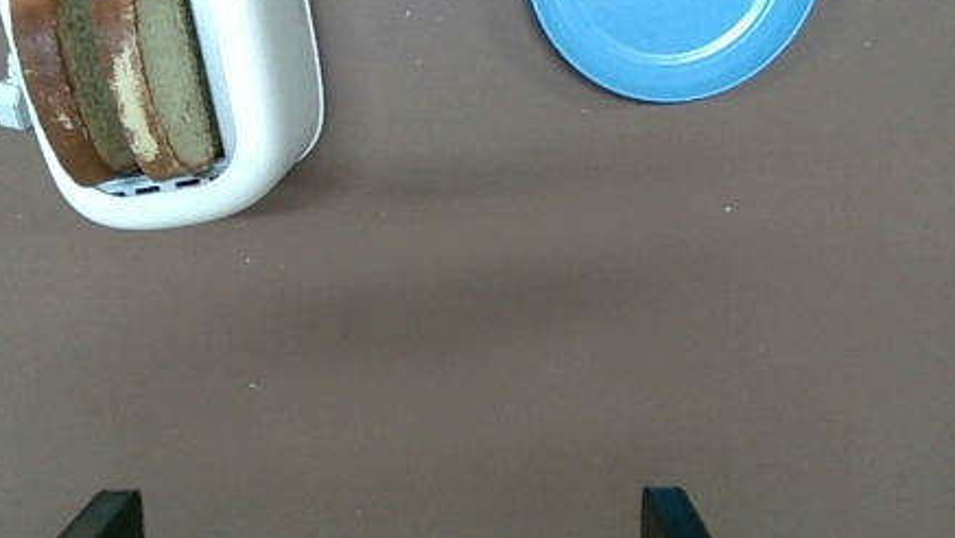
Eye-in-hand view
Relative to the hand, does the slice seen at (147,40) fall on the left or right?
left
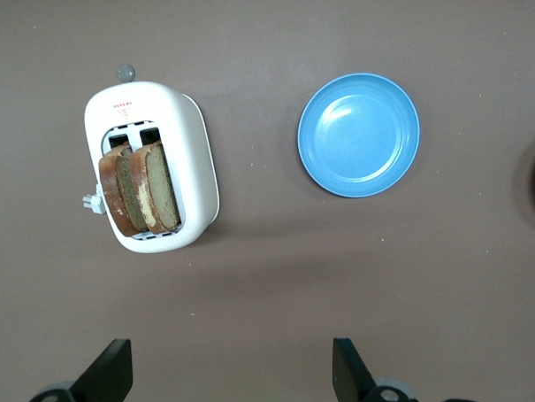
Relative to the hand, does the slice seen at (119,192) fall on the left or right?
left
